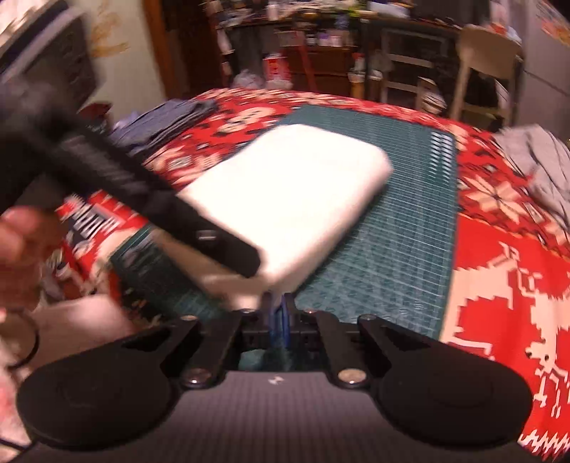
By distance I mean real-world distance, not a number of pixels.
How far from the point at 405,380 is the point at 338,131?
1.273 ft

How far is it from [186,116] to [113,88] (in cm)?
133.3

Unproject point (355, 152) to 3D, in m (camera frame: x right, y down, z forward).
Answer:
(0.079, -0.080, 0.242)

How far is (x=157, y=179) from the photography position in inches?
3.55

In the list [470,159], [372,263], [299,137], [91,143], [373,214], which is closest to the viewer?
[91,143]

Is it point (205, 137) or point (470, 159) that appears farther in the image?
point (205, 137)

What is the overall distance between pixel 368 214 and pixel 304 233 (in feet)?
0.296

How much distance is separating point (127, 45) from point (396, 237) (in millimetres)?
1861

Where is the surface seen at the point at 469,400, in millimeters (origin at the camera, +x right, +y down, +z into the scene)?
(38, 32, 33)

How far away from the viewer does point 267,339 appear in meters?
0.089

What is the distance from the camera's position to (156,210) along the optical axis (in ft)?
0.302

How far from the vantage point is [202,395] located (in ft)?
0.159

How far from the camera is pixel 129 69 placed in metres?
1.273

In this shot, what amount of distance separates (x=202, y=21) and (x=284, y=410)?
8.447 ft

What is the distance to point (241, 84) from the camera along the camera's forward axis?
1923mm

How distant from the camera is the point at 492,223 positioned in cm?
21.0

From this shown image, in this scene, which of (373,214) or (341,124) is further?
(341,124)

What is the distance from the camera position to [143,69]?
4.445ft

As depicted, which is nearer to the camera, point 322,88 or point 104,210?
point 104,210

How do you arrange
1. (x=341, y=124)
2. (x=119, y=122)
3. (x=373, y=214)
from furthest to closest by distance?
1. (x=119, y=122)
2. (x=341, y=124)
3. (x=373, y=214)

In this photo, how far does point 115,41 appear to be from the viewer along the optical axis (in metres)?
1.085

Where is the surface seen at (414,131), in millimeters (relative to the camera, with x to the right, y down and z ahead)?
(228, -169, 365)

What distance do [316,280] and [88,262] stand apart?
0.805 feet
